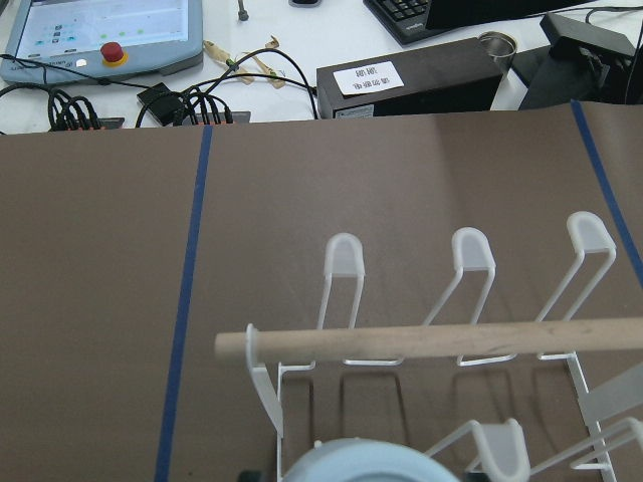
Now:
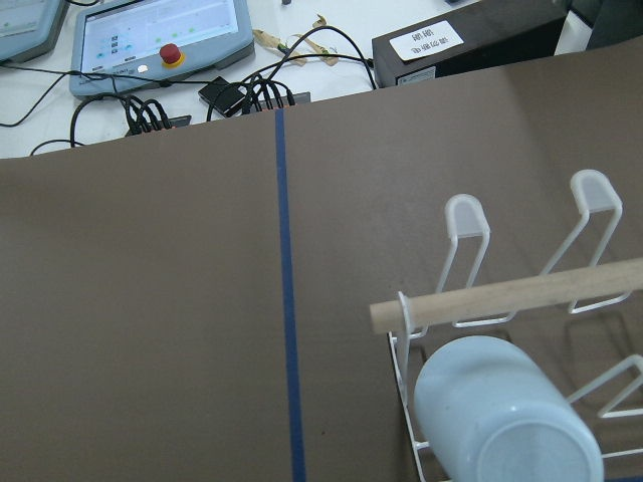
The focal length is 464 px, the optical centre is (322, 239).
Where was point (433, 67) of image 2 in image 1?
[371, 105]
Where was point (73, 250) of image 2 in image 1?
out of view
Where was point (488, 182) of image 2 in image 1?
[402, 226]
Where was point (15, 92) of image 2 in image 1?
out of view
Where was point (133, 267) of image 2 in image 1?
[21, 271]
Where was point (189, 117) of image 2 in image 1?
[122, 120]
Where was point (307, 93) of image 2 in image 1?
[248, 113]
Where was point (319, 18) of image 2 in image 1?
[273, 40]
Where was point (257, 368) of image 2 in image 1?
[135, 394]
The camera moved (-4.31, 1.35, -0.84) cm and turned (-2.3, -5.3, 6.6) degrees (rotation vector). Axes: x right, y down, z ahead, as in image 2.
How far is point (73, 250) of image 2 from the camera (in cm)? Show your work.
Same point in image 1: out of view, so can't triangulate
Depth ≈ 47.3 cm
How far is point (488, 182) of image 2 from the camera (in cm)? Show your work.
Same point in image 1: (402, 226)
Lens distortion: small
Without the rotation = (402, 226) rotated by (2.3, 5.3, -6.6) degrees = (444, 195)
Disparity in x = 444 − 488 = -44 px
Pixels from centre = 444 − 322 = 122 px
Depth = (focal length × move right − pixels from centre × move ahead) / disparity = (464 × (-4.31) − 122 × (-0.84)) / (-44) = (-1999.84 − (-102.48)) / (-44) = -1897.36 / (-44) = 43.1 cm
